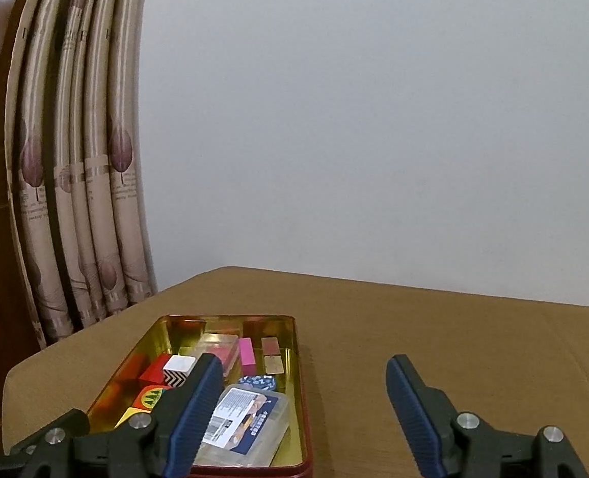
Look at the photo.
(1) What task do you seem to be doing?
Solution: Possibly picking items from a tray
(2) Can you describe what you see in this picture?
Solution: A shiny gold-coloured tray holding small boxes, blocks and clear plastic cases sits on a brown surface between a patterned curtain and a plain pale wall, with dark gripper fingers in the foreground.
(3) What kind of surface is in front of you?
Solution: A brown, cloth-like surface
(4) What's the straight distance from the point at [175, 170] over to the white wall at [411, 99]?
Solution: About 62.7 cm.
